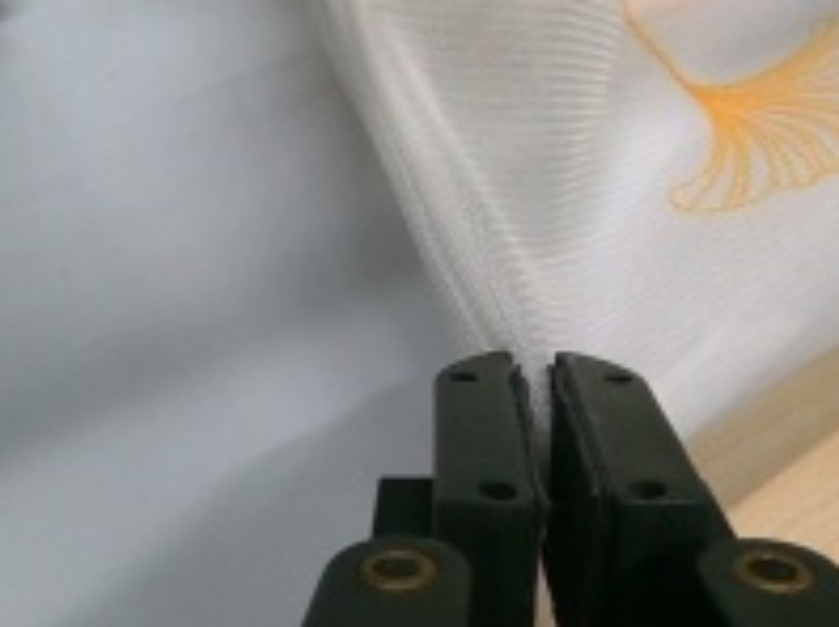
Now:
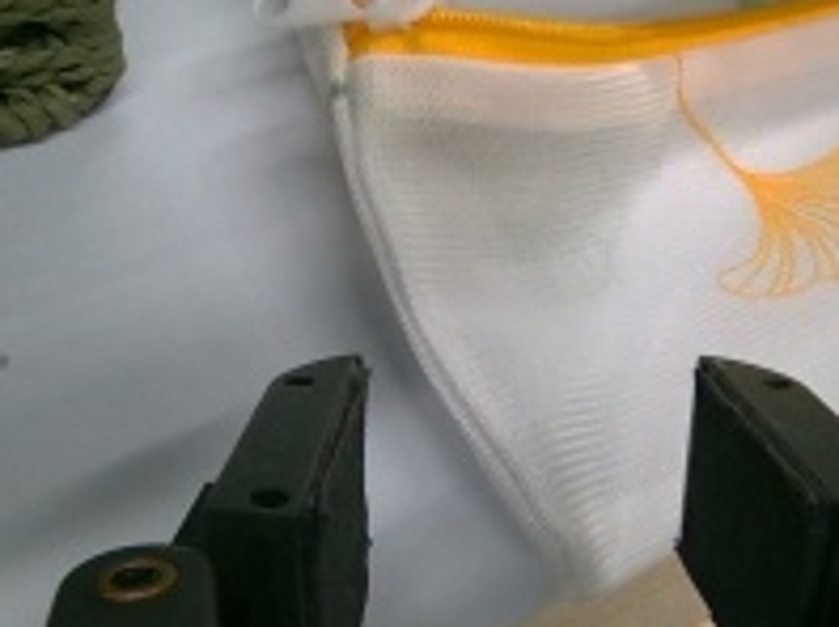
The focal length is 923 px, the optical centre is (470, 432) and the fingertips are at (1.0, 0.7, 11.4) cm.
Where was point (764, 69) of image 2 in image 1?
out of view
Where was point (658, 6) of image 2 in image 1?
out of view
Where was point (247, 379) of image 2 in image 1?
[156, 312]
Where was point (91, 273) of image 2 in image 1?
out of view
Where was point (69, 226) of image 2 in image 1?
out of view
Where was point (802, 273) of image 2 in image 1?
[758, 183]
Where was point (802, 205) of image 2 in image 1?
[758, 112]
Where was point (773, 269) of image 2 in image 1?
[727, 181]
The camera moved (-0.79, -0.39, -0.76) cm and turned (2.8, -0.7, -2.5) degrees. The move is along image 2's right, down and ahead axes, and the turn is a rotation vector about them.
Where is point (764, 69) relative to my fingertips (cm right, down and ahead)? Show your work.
Match in image 1: out of view, so can't triangulate
Depth ≈ 17.6 cm
Right of the camera = (x - centre x) × depth / focal length = (764 - 470) × 17.6 / 923 = 5.6 cm
Down from the camera = (y - centre y) × depth / focal length = (69 - 432) × 17.6 / 923 = -6.9 cm
From the fingertips = (right, down, depth) - fingertips = (5.6, -6.9, 17.6) - (1.0, 0.7, 11.4) = (4.6, -7.6, 6.2) cm
Would closing now pinch that exact spot? no
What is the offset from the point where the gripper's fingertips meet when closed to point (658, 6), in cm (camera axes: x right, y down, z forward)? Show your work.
Match in image 1: out of view, so can't triangulate
Depth ≈ 16.4 cm
Right of the camera = (x - centre x) × depth / focal length = (658 - 470) × 16.4 / 923 = 3.3 cm
Down from the camera = (y - centre y) × depth / focal length = (6 - 432) × 16.4 / 923 = -7.6 cm
From the fingertips = (right, down, depth) - fingertips = (3.3, -7.6, 16.4) - (1.0, 0.7, 11.4) = (2.3, -8.3, 5.0) cm
Would closing now pinch that exact spot? no
